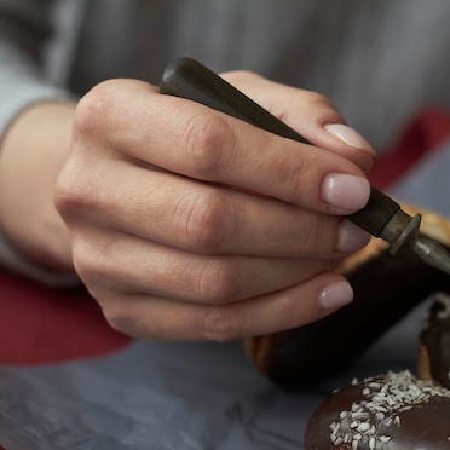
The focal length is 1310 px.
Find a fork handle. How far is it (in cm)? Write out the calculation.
Location: (258, 116)
Endpoints: (171, 63), (408, 232)
Span in the image = sqrt((408 - 171)**2 + (232 - 63)**2) = 291 px
Actual span ~ 8.3 cm
Depth = focal length * actual span / span in the image = 1310 * 8.3 / 291 = 37.4 cm
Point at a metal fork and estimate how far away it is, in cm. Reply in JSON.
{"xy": [407, 229], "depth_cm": 38.1}
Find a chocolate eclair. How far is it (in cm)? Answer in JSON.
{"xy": [369, 304], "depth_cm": 44.4}
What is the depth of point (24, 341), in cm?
47.2
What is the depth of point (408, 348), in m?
0.475
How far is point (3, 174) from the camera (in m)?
0.471
